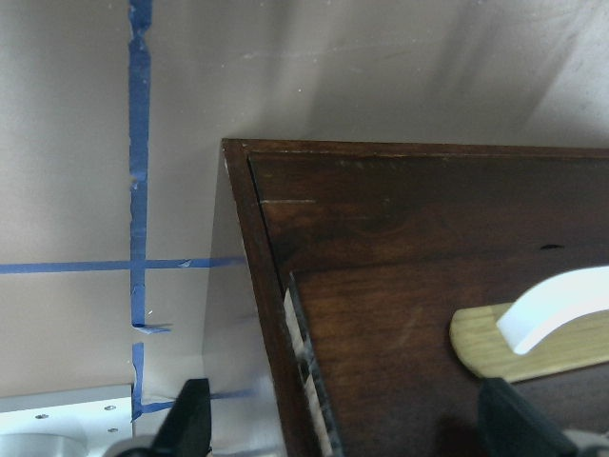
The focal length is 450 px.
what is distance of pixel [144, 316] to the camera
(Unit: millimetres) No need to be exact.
378
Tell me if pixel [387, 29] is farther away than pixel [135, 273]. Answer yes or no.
no
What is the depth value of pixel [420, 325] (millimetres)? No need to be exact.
176
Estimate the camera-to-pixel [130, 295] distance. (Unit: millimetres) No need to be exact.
353
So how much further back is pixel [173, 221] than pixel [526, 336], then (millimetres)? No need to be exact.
148
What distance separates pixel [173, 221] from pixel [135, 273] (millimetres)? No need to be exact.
58
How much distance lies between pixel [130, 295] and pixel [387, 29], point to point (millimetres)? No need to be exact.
269
